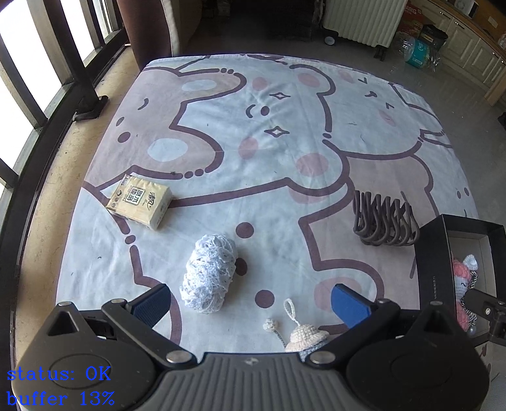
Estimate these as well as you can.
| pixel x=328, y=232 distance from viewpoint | 12 inches |
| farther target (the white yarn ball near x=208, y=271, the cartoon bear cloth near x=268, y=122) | the cartoon bear cloth |
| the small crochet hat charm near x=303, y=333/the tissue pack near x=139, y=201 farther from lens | the tissue pack |
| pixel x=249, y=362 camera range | 2 inches |
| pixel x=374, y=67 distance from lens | 35 inches |
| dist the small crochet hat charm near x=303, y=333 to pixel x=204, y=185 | 8 inches |
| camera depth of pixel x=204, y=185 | 12 inches |
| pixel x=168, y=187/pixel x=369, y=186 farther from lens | pixel x=369, y=186 |
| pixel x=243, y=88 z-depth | 17 inches |
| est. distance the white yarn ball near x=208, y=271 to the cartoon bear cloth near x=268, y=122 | 10 inches |
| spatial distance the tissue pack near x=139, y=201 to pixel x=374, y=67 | 45 inches |
